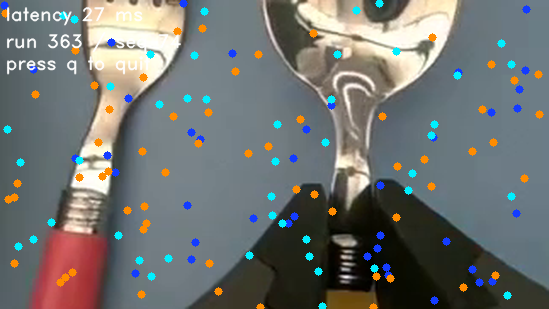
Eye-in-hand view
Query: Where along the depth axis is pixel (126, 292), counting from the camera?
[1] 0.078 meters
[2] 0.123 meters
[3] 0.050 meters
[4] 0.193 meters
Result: [2]
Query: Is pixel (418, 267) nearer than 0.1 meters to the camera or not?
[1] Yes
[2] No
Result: [1]
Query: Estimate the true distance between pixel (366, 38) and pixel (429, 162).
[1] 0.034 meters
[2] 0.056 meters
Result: [1]
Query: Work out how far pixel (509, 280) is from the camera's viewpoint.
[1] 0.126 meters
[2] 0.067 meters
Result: [2]
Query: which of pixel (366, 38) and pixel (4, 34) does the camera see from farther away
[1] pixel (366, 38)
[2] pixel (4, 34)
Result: [2]
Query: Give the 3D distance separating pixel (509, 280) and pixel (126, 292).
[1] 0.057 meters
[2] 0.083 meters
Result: [2]
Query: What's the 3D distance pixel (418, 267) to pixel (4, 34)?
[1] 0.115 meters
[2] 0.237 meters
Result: [1]
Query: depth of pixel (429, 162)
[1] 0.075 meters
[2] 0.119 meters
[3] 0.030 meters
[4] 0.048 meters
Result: [2]
